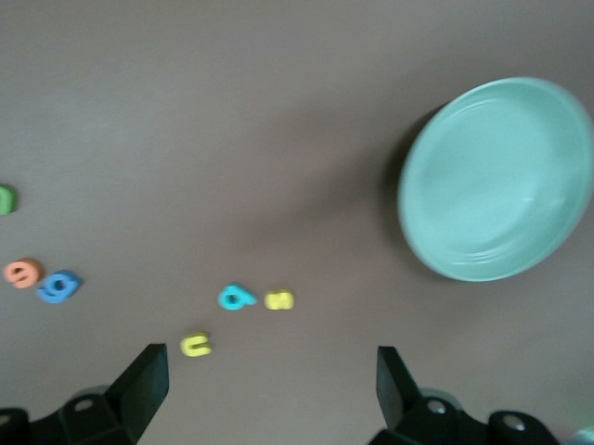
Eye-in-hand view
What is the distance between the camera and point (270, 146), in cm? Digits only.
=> 32.9
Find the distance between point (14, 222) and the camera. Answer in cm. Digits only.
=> 31.9
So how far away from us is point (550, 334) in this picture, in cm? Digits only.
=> 43.9
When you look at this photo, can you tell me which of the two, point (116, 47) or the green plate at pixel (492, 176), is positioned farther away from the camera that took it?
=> green plate at pixel (492, 176)
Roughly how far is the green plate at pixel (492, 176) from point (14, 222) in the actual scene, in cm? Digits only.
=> 45.7
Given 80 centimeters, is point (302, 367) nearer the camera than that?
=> Yep.
